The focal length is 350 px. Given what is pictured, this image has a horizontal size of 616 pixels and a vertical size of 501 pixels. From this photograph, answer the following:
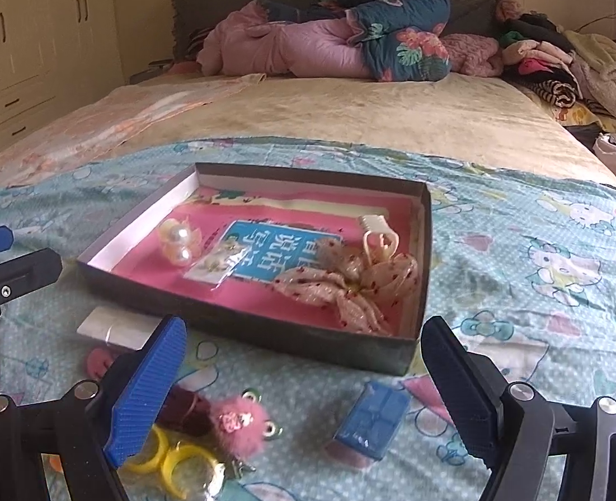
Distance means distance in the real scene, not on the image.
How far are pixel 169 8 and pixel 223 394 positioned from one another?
280.9 centimetres

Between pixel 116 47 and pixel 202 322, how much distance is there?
3.085 meters

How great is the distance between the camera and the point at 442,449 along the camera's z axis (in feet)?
0.566

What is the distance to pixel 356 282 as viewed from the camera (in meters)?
0.265

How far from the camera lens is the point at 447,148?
565 millimetres

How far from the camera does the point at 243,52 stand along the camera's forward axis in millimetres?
1276

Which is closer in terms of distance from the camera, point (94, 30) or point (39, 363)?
point (39, 363)

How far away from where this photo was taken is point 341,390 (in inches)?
8.29

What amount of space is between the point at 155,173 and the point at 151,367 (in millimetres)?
488

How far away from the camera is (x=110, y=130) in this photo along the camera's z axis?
28.76 inches

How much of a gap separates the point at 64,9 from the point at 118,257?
2.682m

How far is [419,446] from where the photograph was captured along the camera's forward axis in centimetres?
17.7

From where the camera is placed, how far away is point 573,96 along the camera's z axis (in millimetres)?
1085

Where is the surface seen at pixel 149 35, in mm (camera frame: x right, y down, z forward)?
(-1283, -1711, 2150)

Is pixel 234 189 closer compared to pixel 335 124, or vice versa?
pixel 234 189

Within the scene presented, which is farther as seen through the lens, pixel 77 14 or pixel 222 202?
pixel 77 14

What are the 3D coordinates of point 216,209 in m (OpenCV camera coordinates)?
(-0.111, -0.050, 0.405)

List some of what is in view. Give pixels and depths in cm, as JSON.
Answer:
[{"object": "pink fluffy charm", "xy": [239, 422], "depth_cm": 17.1}, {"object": "pearl clip", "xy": [176, 243], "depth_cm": 30.0}, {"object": "dotted bow", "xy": [352, 282], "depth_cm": 26.6}, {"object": "small blue box", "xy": [371, 419], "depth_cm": 17.6}, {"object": "blue cartoon-print sheet", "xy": [558, 287], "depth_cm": 26.0}, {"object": "shallow dark box", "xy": [250, 322], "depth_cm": 22.4}]
